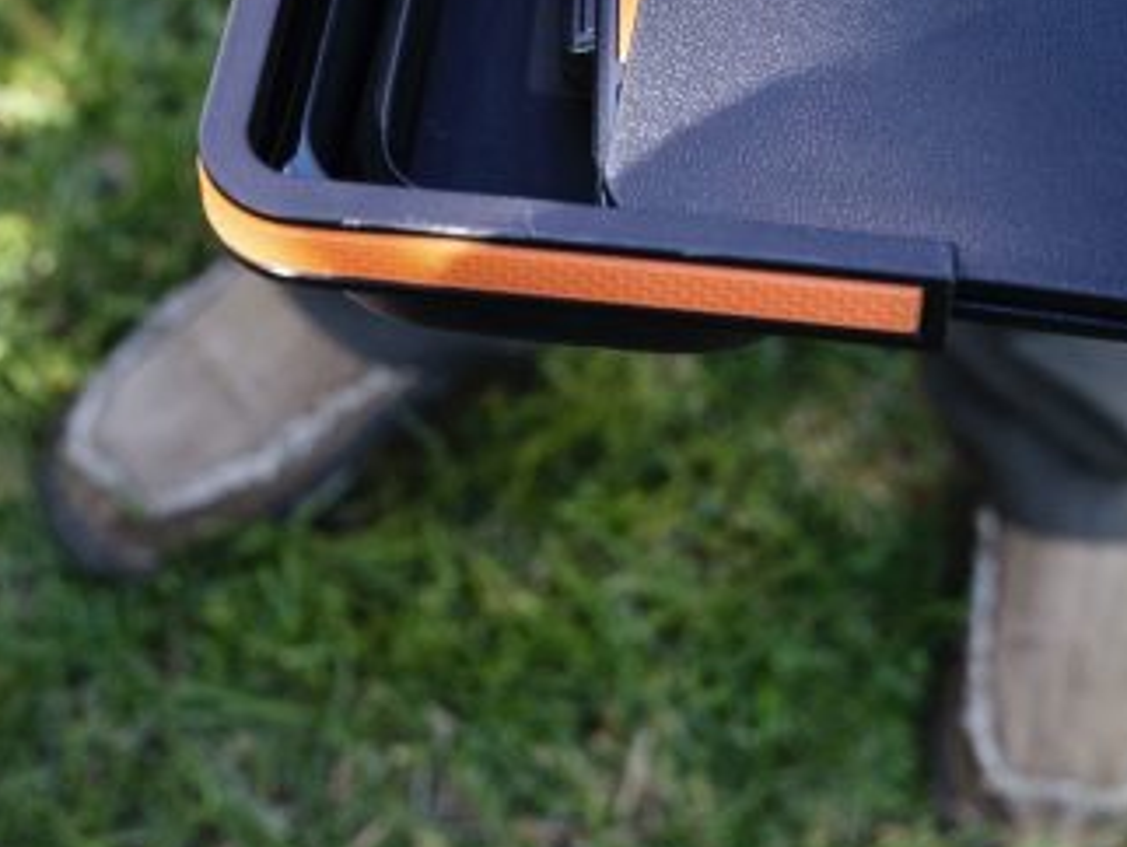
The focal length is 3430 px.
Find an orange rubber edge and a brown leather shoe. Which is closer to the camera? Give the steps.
Orange rubber edge: pixel (565, 274), depth ≈ 76.2 cm
Brown leather shoe: pixel (215, 421), depth ≈ 123.7 cm
Comparison: 76.2 < 123.7
Answer: orange rubber edge
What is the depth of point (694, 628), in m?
1.25
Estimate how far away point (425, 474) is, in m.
1.29
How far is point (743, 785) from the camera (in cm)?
121.9
